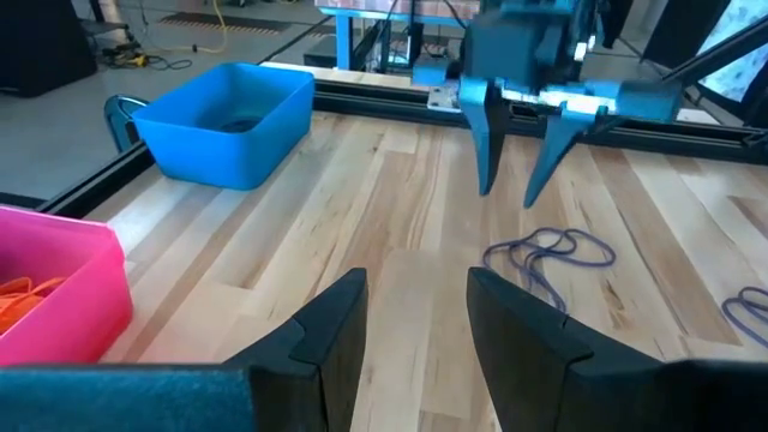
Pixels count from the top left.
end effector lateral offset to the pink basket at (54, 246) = Left: 23 cm
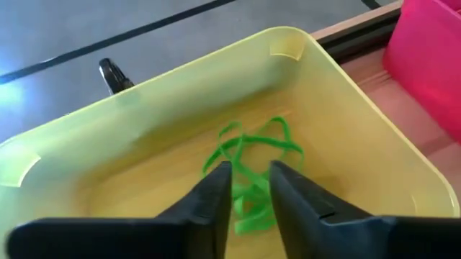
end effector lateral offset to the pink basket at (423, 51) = Right: 12 cm
